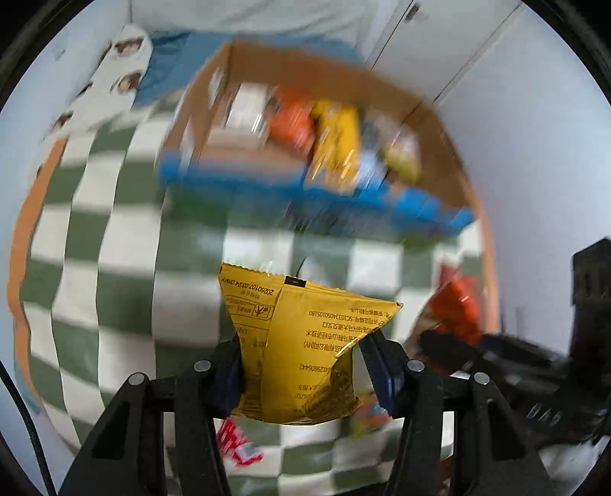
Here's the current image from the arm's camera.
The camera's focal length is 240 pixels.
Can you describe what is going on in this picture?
A black gripper holds a yellow packet above a checkered cloth, with an open cardboard box of assorted packaged items behind it.
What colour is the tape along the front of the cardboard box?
The tape is blue.
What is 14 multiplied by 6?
14 multiplied by 6 is 84.
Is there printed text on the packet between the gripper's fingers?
Yes, the packet has printed text on it.
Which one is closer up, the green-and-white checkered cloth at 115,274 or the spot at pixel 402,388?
The spot at pixel 402,388.
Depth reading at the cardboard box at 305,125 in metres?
0.305 m.
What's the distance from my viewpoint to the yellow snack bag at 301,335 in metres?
0.084 m.
